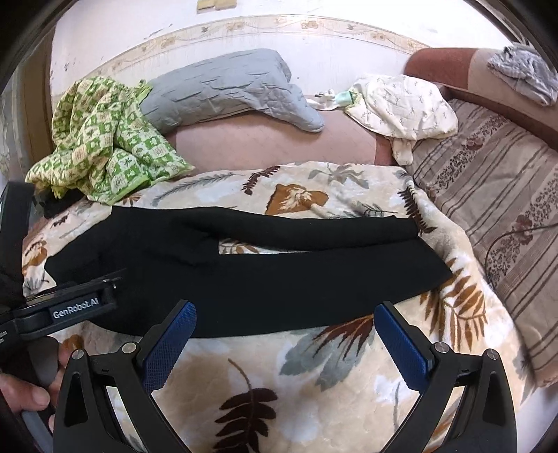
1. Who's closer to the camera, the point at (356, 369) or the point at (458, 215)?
The point at (356, 369) is the nearer one.
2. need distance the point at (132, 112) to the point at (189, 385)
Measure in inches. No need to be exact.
Around 28 inches, point to point.
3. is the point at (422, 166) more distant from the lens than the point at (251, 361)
yes
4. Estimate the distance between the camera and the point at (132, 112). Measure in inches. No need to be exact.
18 inches or so.
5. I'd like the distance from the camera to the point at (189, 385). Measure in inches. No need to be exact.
It's roughly 6 inches from the lens.
